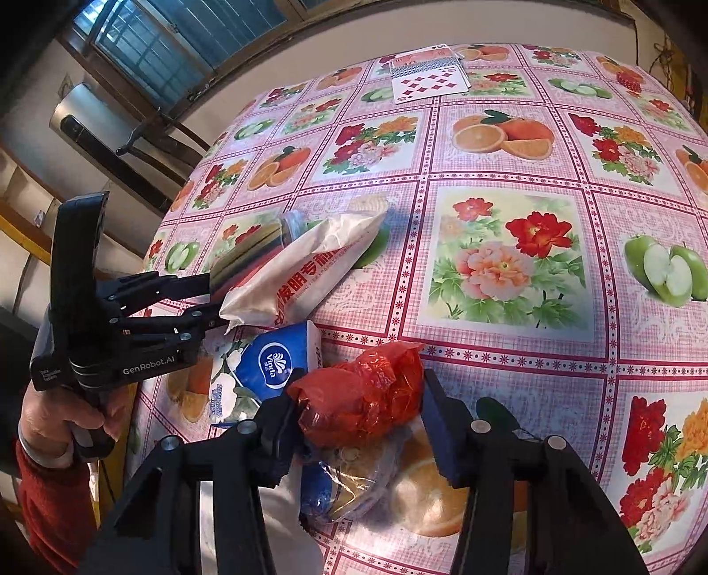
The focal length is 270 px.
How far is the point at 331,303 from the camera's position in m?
0.171

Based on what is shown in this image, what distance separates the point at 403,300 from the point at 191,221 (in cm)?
33.8

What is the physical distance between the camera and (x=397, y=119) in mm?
231

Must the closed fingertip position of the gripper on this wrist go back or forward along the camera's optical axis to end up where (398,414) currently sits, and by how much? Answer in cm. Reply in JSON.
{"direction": "back", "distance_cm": 2.4}

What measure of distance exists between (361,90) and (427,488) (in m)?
0.442

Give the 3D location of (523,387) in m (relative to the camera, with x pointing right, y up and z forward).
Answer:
(0.078, -0.040, 0.109)

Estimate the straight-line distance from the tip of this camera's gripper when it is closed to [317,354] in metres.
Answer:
0.027

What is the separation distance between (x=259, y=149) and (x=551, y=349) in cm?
41.2

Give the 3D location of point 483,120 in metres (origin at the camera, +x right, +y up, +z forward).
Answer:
(0.109, 0.164, 0.185)

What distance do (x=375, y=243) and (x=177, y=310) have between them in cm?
23.9

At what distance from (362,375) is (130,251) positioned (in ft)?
7.139

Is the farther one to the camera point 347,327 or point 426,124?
point 426,124

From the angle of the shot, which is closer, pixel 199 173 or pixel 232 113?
pixel 199 173

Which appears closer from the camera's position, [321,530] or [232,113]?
[321,530]

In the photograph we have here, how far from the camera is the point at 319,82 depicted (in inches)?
14.73

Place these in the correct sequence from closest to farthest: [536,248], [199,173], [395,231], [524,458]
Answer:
[524,458], [536,248], [395,231], [199,173]

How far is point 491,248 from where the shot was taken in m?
0.142

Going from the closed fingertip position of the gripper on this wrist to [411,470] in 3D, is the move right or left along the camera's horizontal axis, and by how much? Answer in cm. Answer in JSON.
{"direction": "right", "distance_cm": 2.4}

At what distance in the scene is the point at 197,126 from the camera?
1.220 m

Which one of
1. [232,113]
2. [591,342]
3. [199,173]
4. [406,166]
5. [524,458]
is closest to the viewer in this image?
[524,458]

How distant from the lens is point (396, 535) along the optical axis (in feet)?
0.334

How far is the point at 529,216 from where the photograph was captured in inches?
5.46

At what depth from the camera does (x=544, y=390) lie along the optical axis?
0.104m

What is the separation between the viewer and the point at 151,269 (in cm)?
32.4

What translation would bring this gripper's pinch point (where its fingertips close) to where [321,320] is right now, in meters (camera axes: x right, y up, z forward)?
(-0.026, 0.027, 0.040)

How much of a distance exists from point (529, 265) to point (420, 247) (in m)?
0.067

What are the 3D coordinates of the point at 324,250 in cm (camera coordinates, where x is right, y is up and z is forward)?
(-2.0, 2.9, 14.4)
